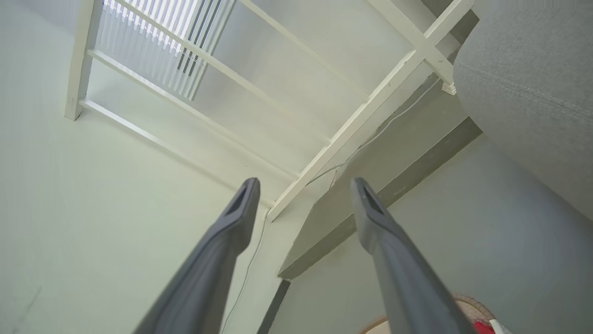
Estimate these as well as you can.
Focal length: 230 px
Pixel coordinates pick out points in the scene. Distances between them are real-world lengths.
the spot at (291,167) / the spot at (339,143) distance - 34.7 centimeters
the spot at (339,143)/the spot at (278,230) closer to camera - The spot at (339,143)
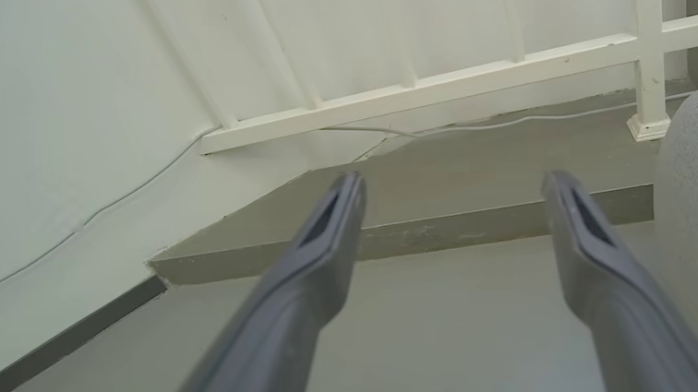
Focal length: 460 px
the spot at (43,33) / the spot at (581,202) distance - 92.8 centimeters
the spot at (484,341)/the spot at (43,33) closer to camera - The spot at (484,341)
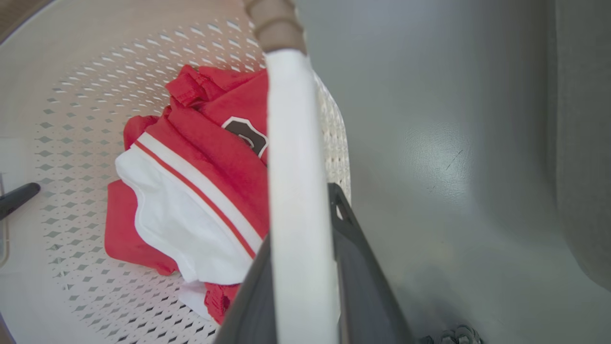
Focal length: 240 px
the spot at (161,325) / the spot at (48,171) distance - 15.4 centimeters
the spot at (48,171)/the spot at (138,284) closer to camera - The spot at (48,171)
